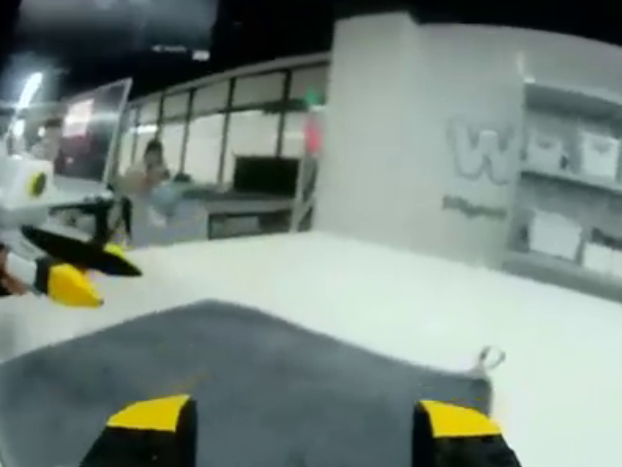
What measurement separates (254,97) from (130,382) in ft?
15.206

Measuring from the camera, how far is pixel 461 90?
2.435 metres

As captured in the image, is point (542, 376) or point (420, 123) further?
point (420, 123)

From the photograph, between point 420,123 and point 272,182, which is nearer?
point 420,123

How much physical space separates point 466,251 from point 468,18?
2044 millimetres

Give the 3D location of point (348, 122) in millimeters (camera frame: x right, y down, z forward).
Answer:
(339, -1005, 2894)

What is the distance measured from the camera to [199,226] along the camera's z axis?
233.2 cm

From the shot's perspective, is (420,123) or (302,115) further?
(302,115)

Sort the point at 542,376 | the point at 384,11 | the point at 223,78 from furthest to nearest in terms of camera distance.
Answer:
the point at 223,78 → the point at 384,11 → the point at 542,376

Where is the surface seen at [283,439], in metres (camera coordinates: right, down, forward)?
(-0.018, 0.141, 0.197)

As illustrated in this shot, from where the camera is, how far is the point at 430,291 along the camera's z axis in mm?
653

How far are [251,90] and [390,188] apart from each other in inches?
106.19

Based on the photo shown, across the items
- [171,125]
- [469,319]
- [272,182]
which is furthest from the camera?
[171,125]

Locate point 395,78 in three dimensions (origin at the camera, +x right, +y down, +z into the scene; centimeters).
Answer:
(74.7, -136.8, 265.2)

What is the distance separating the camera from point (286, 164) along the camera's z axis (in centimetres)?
371.2

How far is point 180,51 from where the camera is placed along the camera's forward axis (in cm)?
57.6

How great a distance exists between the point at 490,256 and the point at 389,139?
129.1 cm

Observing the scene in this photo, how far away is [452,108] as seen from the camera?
8.203 ft

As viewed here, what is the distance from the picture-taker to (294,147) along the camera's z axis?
4072 millimetres

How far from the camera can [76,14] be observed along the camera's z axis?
51.6 cm

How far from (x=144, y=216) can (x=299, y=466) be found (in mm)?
2614

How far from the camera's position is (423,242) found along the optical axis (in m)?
2.746

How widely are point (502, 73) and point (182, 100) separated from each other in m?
4.834
